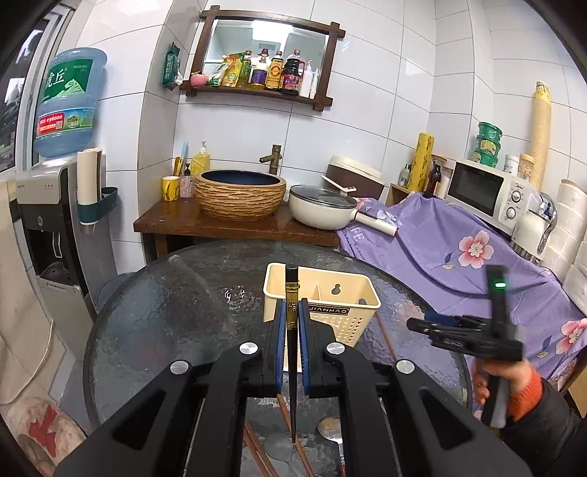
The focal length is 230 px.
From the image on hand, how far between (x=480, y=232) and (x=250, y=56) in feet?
4.294

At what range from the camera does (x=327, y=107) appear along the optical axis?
104.0 centimetres

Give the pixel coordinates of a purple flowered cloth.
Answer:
[459,249]

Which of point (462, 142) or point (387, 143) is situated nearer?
point (462, 142)

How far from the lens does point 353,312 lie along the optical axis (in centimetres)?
25.7

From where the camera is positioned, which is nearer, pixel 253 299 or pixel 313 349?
pixel 313 349

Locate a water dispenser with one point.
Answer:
(48, 205)

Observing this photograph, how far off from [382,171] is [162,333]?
4.475 ft

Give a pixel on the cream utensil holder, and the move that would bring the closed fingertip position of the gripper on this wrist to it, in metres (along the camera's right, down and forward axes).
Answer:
[341,312], offset (0.058, 0.043, 0.127)

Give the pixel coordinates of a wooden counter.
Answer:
[228,224]

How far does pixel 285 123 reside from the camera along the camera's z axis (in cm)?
104.8

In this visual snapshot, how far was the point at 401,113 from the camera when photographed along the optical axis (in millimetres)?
1098

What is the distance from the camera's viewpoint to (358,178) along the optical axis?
0.993 m

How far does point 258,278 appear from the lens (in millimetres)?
540

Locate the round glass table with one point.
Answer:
(176, 312)

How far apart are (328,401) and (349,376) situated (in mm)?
287

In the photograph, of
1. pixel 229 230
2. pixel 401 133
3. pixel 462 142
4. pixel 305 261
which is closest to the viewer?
pixel 305 261

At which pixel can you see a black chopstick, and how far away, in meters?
[292, 294], 0.120 meters

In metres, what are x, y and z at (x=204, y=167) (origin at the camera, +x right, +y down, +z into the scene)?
(-0.445, -0.400, 1.017)

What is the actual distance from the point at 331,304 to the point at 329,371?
18.3 centimetres

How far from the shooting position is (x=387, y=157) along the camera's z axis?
1.225 metres

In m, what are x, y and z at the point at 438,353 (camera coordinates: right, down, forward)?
(0.317, 0.232, 0.376)

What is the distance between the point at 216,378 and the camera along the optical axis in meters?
0.062
